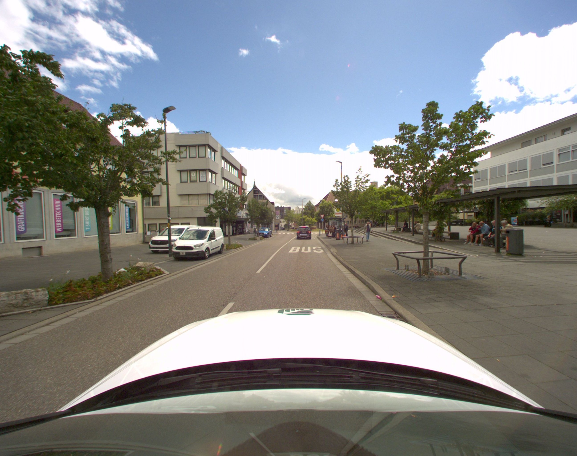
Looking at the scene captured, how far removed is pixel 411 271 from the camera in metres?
6.48

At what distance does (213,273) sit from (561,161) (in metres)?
42.5

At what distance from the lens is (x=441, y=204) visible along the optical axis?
13.7 metres

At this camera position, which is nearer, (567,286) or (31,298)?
(31,298)

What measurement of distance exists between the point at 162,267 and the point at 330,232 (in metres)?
19.8

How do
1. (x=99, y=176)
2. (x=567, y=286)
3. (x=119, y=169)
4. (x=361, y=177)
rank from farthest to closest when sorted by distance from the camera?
(x=361, y=177)
(x=119, y=169)
(x=99, y=176)
(x=567, y=286)

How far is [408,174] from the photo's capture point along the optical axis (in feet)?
20.7

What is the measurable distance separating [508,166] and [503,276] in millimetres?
41293

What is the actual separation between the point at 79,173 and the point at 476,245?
1592 centimetres

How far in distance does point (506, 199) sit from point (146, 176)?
17.3 meters

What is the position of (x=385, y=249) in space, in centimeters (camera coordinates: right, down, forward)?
(521, 128, 1215)

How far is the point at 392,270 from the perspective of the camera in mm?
6693

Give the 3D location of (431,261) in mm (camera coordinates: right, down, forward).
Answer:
(4537, 1124, 7057)

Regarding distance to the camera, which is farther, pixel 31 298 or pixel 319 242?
pixel 319 242

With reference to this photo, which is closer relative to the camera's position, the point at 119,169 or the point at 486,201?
the point at 119,169

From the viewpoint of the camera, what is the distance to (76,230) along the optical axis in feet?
47.1

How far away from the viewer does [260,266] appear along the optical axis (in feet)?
28.8

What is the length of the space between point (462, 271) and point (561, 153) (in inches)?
1471

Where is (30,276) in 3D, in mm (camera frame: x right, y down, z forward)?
(-8839, 1660, 7275)

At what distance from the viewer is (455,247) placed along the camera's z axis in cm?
1073

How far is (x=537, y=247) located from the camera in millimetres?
10338

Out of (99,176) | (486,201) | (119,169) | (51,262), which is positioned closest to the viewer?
(99,176)

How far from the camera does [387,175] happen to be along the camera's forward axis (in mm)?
6558
